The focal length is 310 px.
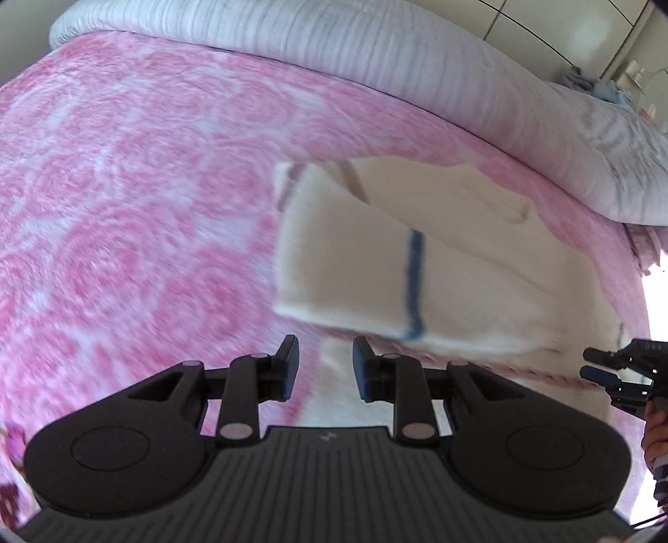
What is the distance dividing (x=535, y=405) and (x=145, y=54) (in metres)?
0.635

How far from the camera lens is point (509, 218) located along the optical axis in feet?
1.195

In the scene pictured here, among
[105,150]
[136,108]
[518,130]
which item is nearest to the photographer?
[105,150]

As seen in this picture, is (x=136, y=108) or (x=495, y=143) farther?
(x=495, y=143)

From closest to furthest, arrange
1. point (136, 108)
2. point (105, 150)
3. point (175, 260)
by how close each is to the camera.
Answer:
point (175, 260) < point (105, 150) < point (136, 108)

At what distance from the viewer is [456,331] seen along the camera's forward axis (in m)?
0.246

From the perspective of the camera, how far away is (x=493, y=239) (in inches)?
13.00

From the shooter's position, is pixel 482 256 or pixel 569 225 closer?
pixel 482 256

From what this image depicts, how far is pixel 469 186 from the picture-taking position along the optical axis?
0.373 metres

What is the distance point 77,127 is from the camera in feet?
0.890

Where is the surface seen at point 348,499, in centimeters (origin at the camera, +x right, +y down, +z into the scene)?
(0.4, 4.0, 4.3)

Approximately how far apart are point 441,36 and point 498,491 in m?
0.607

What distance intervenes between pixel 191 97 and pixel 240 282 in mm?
281

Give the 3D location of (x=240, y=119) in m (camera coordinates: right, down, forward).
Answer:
(-0.107, -0.177, 0.338)

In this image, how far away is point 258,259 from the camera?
0.827 ft

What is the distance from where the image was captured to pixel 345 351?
22.0 centimetres

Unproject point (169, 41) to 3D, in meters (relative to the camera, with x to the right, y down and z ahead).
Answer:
(-0.297, -0.419, 0.412)

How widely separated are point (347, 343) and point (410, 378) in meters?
0.141

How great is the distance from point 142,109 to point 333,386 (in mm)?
390

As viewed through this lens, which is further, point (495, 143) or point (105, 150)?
point (495, 143)

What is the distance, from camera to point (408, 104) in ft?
1.446

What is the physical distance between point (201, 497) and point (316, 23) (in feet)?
1.832

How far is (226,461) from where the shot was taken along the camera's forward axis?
5.0 centimetres
